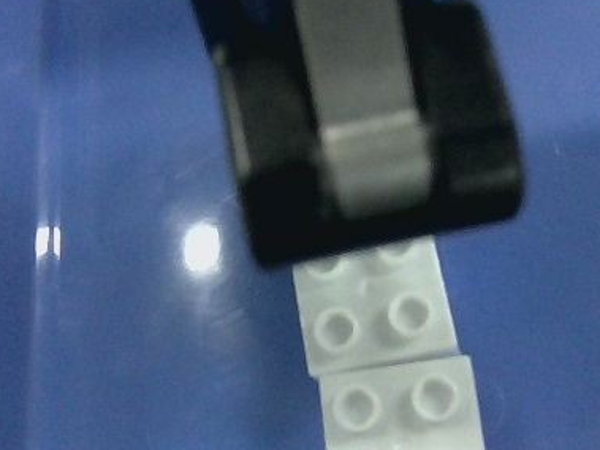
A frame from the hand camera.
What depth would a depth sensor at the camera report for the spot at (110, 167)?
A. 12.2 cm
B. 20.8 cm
B.
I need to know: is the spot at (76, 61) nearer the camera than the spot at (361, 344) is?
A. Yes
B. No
B.
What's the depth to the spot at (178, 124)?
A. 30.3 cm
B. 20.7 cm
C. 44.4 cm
B.
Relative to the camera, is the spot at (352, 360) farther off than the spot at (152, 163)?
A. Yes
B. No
B.
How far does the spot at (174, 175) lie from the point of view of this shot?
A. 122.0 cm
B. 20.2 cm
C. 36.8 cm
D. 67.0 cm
B.
